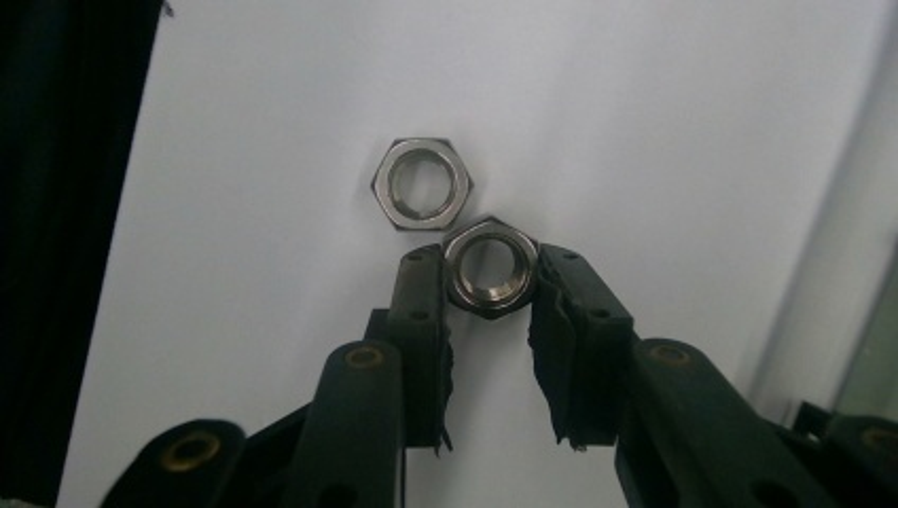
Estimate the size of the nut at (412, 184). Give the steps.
Actual size ≈ 2.2 cm
Opposite edges: (373, 184), (471, 184)
Size in the image = 471 - 373 = 98 px
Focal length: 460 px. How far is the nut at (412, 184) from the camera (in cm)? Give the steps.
Depth = focal length · actual size / size in the image = 460 · 2.2 / 98 = 10.3 cm
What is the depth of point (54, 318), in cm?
12.1
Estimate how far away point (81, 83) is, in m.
0.114
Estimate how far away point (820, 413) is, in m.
0.110
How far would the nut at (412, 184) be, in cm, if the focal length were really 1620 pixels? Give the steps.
Depth = focal length · actual size / size in the image = 1620 · 2.2 / 98 = 36.4 cm
